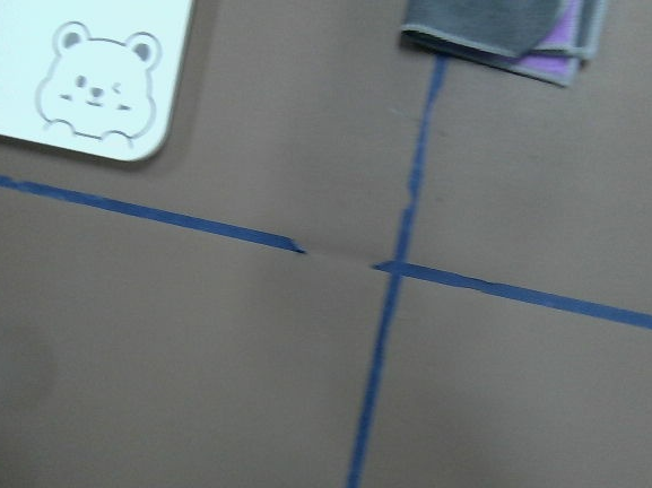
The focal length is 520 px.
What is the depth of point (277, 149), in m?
0.42
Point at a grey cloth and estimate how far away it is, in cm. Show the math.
Pixel: (498, 27)
Edges: (402, 28), (550, 28)
Apparent span = 550 - 402 = 148 px
Real span ≈ 10.6 cm
Distance from the camera = focal length × real span / apparent span = 520 × 10.6 / 148 = 37.2 cm
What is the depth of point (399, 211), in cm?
40.2
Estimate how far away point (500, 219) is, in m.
0.39
